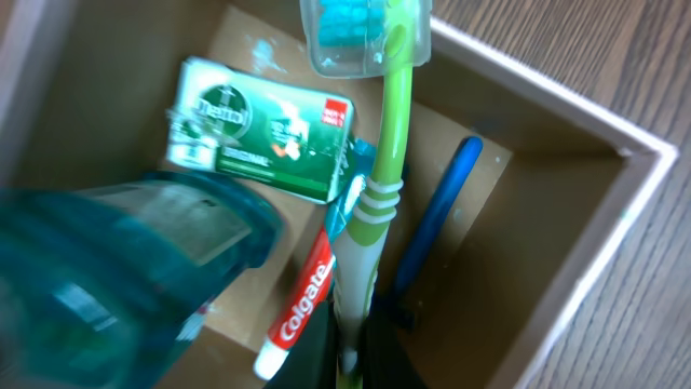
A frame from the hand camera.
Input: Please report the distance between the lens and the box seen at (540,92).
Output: 0.098 m
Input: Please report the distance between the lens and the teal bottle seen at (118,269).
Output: 0.091 m
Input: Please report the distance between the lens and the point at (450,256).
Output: 0.205 m
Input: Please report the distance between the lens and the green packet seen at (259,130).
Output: 0.172 m
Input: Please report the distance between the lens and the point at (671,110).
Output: 0.190 m
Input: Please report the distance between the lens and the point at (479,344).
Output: 0.136 m
